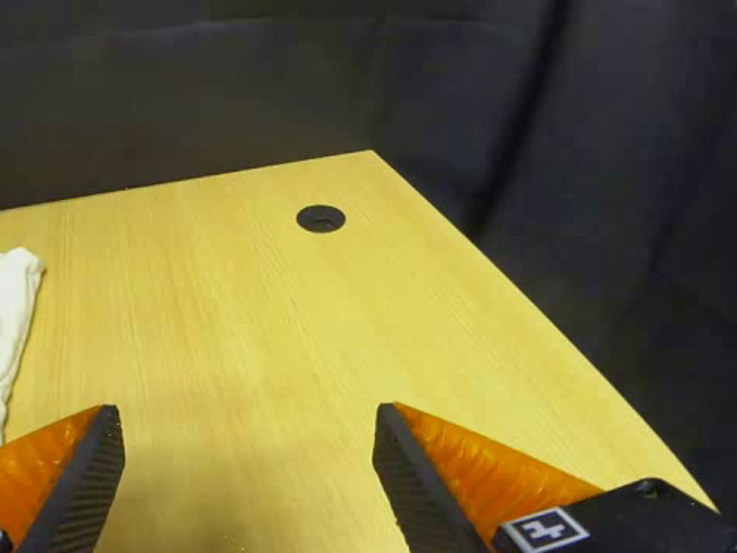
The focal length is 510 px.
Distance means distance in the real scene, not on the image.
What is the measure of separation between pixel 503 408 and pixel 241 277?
27.2 centimetres

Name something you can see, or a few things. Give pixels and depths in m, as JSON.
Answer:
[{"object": "table", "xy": [255, 327], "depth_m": 0.418}]

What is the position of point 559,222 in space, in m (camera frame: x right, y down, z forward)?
(0.288, -0.077, 0.708)

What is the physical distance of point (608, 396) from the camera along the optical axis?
393mm

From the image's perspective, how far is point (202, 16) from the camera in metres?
0.42

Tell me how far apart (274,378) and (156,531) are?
16.0 centimetres

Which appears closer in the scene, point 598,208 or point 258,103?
point 258,103

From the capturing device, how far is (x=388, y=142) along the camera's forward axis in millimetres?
711

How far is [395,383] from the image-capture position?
391mm

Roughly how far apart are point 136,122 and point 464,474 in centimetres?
53.1

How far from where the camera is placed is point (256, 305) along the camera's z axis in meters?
0.44

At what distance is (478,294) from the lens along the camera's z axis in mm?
487

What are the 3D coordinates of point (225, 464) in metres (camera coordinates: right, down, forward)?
(-0.088, 0.150, 0.316)

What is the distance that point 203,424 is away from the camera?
33.8cm

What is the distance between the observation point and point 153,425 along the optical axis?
328 mm

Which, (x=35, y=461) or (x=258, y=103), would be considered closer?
(x=35, y=461)

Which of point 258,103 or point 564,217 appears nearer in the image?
point 258,103

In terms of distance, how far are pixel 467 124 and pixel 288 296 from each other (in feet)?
1.38
